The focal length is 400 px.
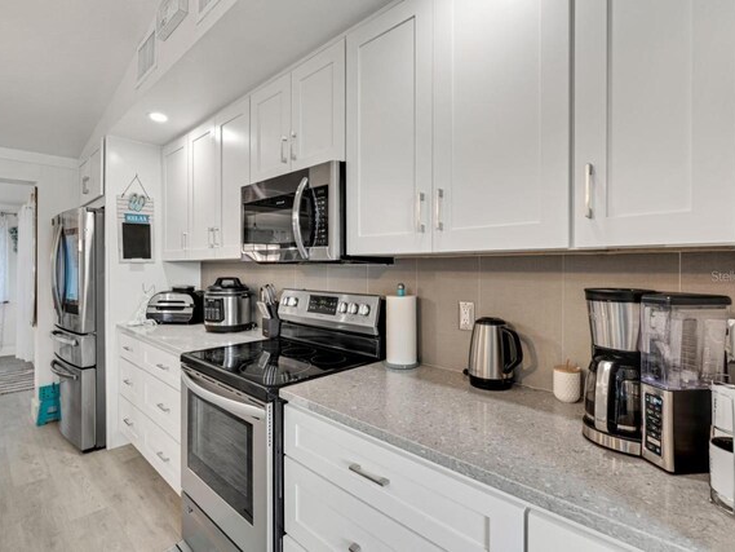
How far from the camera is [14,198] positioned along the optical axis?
16.3 feet

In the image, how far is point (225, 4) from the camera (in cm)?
149

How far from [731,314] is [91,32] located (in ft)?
10.8

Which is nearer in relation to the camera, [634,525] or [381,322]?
[634,525]

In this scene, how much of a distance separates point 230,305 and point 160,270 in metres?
0.97

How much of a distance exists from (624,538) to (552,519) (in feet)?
0.40

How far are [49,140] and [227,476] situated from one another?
11.1 feet

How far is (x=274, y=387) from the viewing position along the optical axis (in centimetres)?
137

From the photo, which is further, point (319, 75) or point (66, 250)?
point (66, 250)

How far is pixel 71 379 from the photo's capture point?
294 centimetres

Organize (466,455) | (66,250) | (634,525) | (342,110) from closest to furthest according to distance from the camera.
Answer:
1. (634,525)
2. (466,455)
3. (342,110)
4. (66,250)

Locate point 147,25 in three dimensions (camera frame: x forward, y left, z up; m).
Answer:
(2.30, 1.29, 1.47)

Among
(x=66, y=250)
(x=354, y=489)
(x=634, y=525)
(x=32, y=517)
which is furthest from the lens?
(x=66, y=250)

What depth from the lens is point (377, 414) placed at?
1.13 meters

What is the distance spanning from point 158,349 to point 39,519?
3.46 feet

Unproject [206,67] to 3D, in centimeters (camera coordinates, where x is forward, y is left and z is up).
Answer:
(189, 78, 100)

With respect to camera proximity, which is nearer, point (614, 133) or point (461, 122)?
point (614, 133)

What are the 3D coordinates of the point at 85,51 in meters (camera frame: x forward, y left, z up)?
(2.49, 1.80, 1.43)

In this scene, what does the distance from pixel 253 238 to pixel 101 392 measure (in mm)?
1877

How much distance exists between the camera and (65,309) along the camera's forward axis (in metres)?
3.03

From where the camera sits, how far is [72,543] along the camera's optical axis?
191 centimetres

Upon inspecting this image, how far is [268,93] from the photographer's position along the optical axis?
201 cm

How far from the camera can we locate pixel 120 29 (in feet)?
7.68
